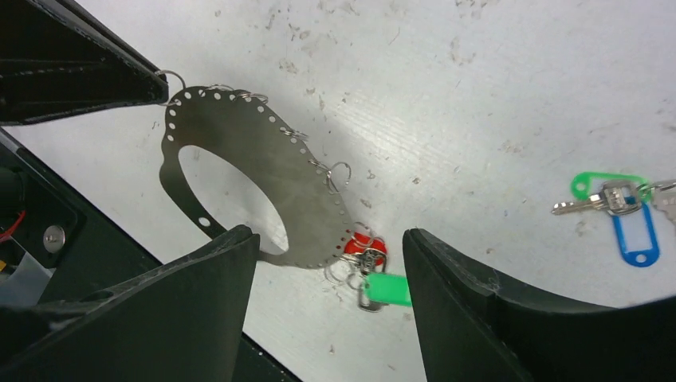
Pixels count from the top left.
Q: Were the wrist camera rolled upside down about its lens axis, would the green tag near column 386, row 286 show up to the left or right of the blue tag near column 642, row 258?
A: Right
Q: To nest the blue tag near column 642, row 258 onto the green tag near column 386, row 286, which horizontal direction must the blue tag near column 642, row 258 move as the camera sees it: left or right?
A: Left
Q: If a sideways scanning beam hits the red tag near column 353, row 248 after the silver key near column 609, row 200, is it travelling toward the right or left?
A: Left
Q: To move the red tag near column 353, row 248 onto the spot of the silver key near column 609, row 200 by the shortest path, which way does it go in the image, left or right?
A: Right
